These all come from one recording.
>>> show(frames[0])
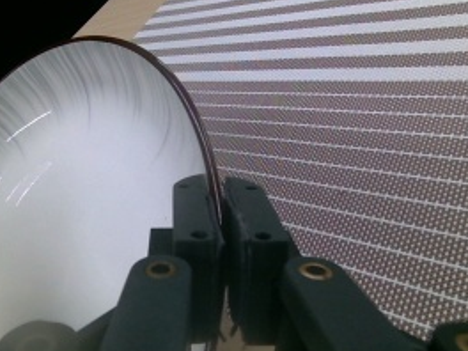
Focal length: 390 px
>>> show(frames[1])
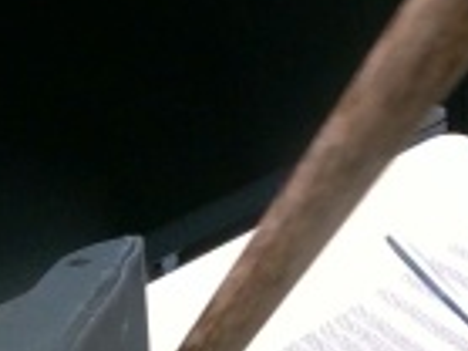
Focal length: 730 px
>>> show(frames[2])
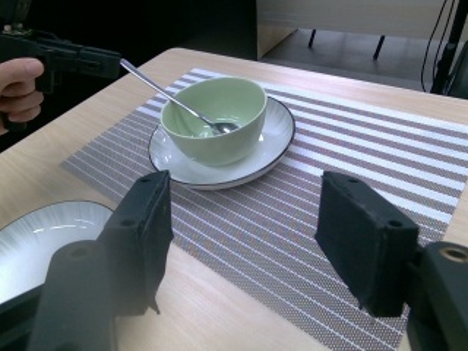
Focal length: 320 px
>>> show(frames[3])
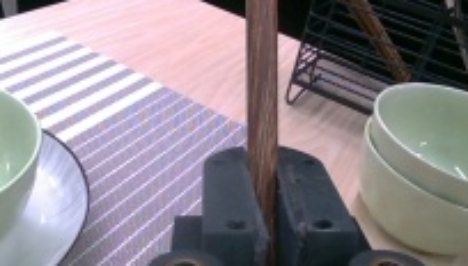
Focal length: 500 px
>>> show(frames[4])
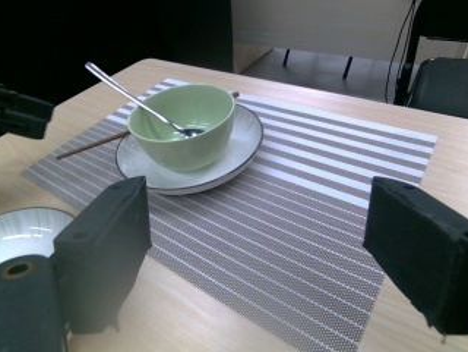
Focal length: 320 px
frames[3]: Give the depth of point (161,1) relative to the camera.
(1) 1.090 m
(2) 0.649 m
2
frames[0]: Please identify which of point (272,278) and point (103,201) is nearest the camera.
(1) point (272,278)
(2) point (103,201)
1
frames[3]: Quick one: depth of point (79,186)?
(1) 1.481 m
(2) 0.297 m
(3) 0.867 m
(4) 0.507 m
2
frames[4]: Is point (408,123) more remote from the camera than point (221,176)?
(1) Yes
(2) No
1
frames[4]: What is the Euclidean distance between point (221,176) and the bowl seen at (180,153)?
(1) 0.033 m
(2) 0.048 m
2
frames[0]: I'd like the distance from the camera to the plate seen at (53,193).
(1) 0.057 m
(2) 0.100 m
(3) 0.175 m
3
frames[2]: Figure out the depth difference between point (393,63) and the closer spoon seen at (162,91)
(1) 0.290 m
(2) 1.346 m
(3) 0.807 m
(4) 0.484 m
2
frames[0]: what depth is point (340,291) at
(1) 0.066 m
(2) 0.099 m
1
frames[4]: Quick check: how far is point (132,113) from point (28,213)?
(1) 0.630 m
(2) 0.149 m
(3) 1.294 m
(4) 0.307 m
2
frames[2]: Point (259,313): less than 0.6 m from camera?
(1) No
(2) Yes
2
